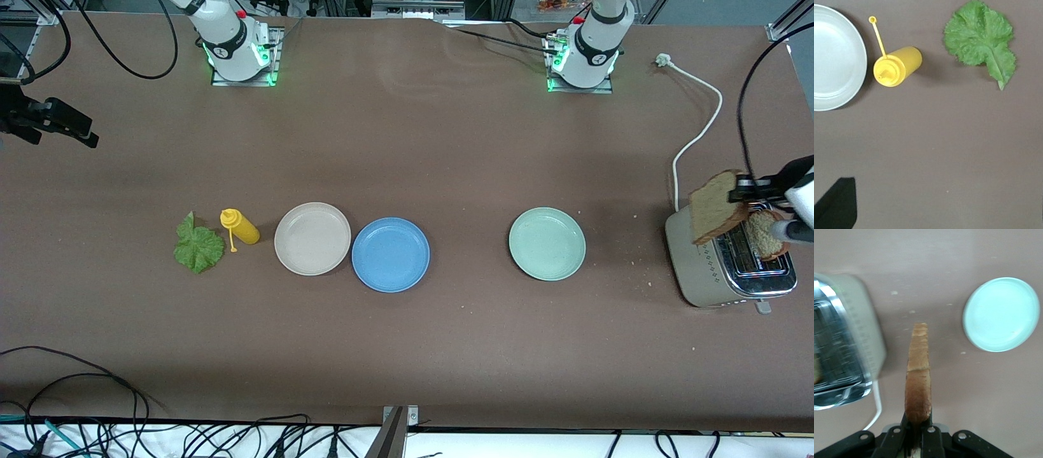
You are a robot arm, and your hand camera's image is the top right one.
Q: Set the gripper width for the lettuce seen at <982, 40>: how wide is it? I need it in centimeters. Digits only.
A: 14.2
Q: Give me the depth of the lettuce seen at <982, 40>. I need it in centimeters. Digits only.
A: 57.9
